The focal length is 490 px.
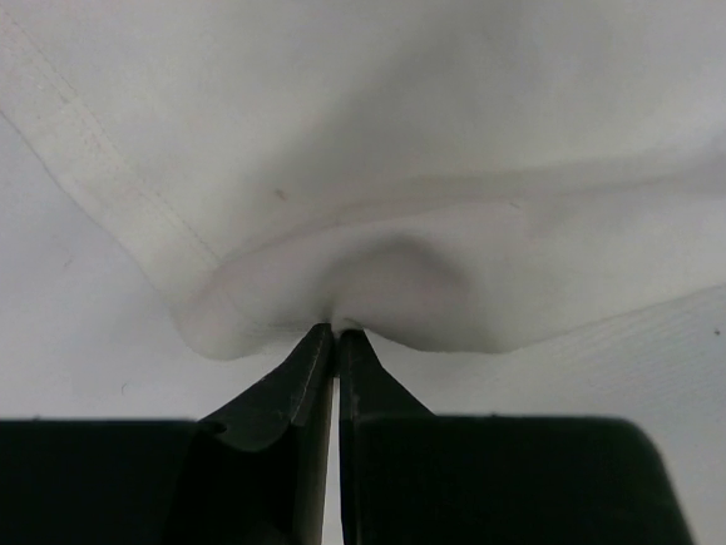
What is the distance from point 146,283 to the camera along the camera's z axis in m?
0.152

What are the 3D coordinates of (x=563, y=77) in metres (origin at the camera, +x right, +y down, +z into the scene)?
(0.046, -0.045, 0.113)

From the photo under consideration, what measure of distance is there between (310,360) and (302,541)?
4.8cm

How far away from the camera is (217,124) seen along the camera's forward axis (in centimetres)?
12.5

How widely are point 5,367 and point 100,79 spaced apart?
119 millimetres

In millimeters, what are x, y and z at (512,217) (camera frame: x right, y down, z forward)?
(36, -13, 117)

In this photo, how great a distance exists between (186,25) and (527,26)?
7.8 cm

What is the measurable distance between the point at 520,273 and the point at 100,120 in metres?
0.115

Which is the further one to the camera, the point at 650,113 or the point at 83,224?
the point at 83,224

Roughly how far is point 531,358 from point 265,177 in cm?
9.8

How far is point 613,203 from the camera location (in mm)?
114

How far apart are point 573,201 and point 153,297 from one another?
0.125m

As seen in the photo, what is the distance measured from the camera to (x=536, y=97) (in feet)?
0.379

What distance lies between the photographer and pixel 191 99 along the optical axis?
0.400ft

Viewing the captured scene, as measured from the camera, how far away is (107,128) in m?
0.128

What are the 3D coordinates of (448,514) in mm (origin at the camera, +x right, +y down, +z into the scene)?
(5, 15, 31)

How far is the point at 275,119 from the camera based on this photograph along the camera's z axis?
123 millimetres

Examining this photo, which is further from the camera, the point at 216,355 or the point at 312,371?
the point at 216,355

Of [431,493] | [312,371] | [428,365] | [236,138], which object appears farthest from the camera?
[428,365]

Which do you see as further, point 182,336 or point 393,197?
point 182,336

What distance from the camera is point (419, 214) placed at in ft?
0.395

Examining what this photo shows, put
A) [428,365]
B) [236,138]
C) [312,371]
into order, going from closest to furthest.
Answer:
[312,371] → [236,138] → [428,365]

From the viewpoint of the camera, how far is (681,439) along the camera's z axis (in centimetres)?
16.8
